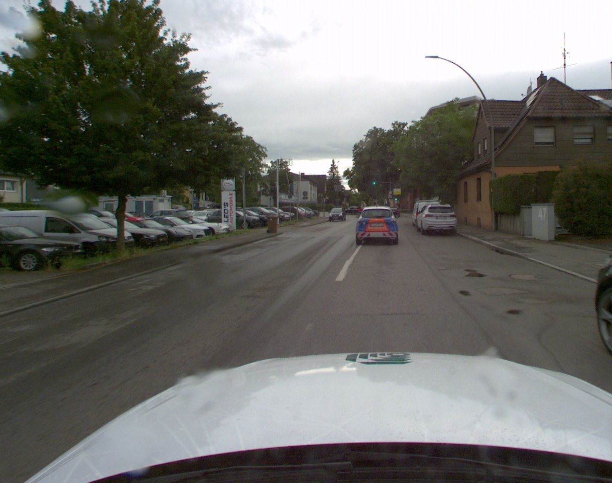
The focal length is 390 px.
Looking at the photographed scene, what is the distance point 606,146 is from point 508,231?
8.10 metres

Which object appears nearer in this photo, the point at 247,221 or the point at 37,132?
the point at 37,132

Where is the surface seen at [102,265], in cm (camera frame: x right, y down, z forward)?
(-562, 60, 1252)

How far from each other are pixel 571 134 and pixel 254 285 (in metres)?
20.6

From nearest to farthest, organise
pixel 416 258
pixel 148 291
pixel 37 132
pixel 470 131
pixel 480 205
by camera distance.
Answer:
pixel 148 291
pixel 416 258
pixel 37 132
pixel 480 205
pixel 470 131

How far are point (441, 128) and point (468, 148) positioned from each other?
2.78 meters

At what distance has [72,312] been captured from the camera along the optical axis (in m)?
7.27

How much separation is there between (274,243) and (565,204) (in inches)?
492

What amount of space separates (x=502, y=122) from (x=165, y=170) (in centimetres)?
2000

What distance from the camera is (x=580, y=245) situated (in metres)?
11.9

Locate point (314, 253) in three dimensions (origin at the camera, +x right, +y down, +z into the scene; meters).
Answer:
(0.41, 0.37, 13.61)

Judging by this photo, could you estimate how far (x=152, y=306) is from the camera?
7202 millimetres

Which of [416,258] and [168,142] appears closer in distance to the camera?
[416,258]

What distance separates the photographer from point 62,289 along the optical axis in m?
9.23

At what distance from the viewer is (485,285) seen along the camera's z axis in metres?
7.13

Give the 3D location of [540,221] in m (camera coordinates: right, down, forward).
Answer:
(9.70, -0.77, 14.80)

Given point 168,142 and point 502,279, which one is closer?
point 502,279

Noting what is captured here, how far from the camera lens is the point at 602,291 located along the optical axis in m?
3.72

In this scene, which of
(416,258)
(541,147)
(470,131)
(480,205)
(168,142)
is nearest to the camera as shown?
(416,258)

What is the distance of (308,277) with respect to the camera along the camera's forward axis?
8.82 meters

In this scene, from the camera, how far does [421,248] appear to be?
44.3ft

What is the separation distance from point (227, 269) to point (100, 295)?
320cm

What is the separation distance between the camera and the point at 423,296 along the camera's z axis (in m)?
6.40
